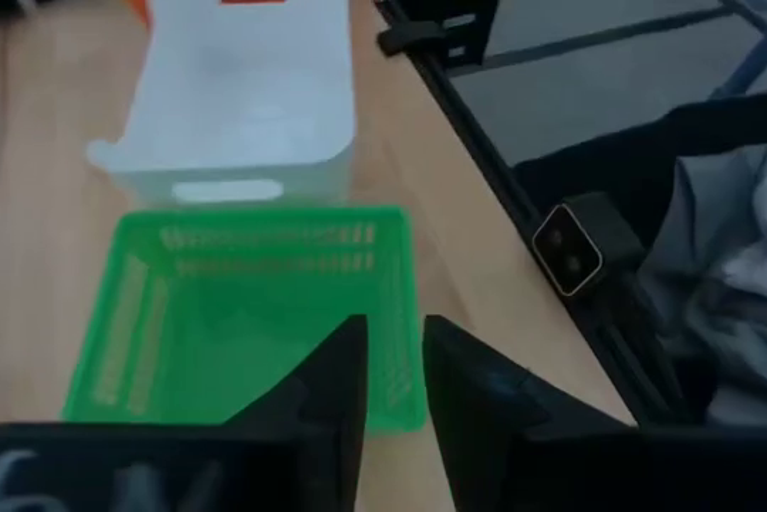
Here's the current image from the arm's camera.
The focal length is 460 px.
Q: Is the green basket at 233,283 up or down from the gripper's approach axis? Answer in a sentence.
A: To aim directly at the green basket at 233,283, the end effector must shift, in its own frame, down.
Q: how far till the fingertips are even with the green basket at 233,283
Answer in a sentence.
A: Projected onto the approach axis, the distance from the fingertips to the green basket at 233,283 comes to 0.167 m.
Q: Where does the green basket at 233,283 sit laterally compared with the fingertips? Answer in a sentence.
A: Measured left/right from the fingertips, the green basket at 233,283 sits 0.090 m left.
